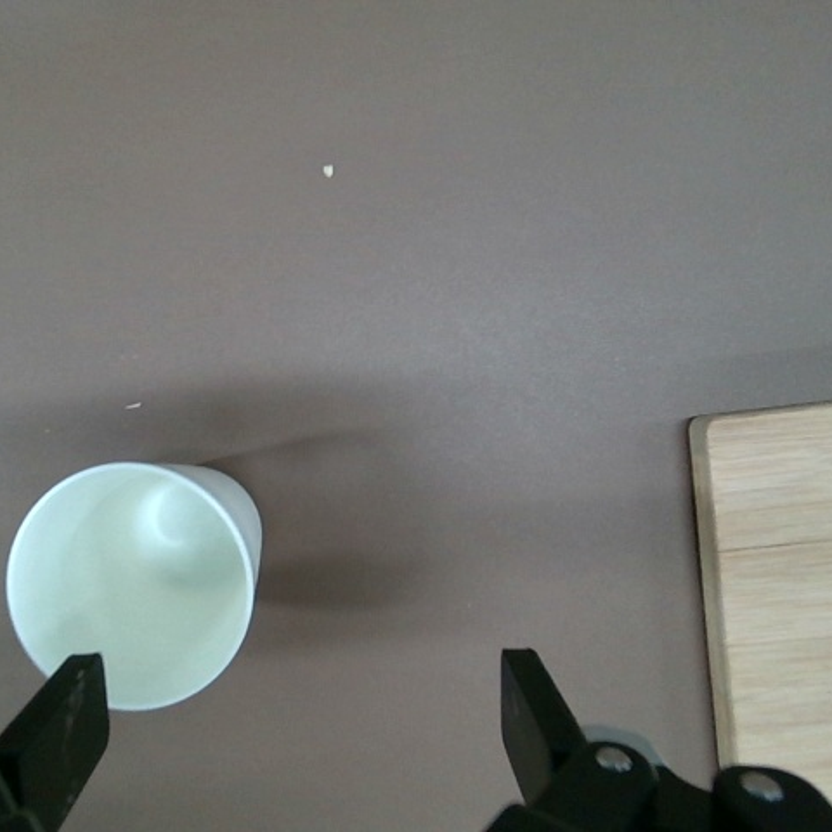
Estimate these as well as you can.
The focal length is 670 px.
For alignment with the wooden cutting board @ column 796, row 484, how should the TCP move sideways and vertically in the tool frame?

Right 187 mm and up 23 mm

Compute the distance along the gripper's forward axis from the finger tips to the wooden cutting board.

98 mm

